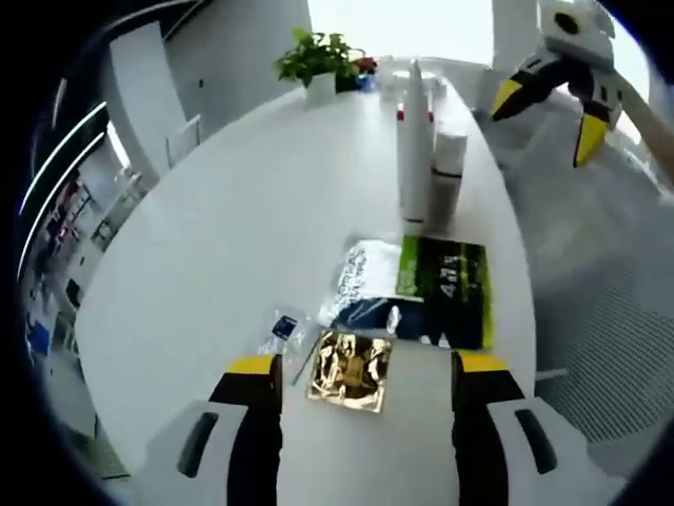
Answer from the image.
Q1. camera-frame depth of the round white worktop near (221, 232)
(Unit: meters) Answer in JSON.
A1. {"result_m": 0.305}

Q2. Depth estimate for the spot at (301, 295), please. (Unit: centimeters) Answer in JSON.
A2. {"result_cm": 22.1}

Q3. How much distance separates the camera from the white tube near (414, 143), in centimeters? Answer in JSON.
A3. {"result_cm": 15.4}

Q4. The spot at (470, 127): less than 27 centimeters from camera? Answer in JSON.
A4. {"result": false}

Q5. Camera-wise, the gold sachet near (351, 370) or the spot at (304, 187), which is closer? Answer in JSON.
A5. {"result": "gold sachet near (351, 370)"}

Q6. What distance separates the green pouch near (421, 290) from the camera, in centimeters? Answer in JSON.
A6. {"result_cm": 20.4}

